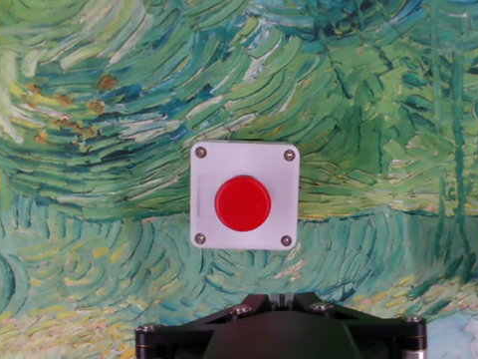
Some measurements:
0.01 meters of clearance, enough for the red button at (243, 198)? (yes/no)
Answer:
No.
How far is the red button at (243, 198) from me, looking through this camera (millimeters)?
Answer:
277
